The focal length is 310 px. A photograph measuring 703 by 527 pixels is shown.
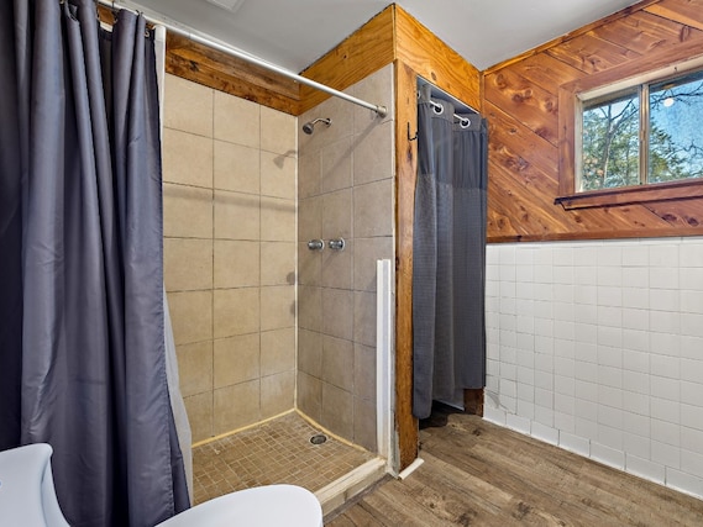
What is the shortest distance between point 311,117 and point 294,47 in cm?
40

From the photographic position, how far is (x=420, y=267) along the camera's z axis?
5.39 ft

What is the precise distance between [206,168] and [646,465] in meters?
2.78

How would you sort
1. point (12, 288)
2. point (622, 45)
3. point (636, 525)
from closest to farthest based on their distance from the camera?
point (12, 288), point (636, 525), point (622, 45)

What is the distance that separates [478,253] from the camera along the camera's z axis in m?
1.93

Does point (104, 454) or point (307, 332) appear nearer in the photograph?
point (104, 454)

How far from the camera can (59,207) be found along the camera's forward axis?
79 cm

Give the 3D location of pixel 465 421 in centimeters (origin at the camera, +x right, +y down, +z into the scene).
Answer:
(75, 104, 207)

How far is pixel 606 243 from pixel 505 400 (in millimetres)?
1090

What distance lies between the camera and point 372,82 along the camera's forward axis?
1677 mm

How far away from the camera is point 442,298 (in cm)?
179

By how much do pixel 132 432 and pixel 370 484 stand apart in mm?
1125

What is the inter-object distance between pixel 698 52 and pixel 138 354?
2486mm

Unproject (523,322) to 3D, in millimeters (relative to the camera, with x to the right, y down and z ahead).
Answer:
(1049, 362, 1909)

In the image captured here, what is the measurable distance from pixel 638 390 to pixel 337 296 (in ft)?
5.21

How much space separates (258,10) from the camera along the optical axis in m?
1.61

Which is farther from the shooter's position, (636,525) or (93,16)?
(636,525)

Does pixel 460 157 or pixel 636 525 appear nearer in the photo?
pixel 636 525

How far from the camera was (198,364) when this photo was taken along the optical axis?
183cm

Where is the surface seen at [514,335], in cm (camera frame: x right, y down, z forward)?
(102, 45, 195)

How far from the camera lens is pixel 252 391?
2.04m

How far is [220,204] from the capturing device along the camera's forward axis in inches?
75.6

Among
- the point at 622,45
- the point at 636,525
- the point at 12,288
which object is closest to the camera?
the point at 12,288
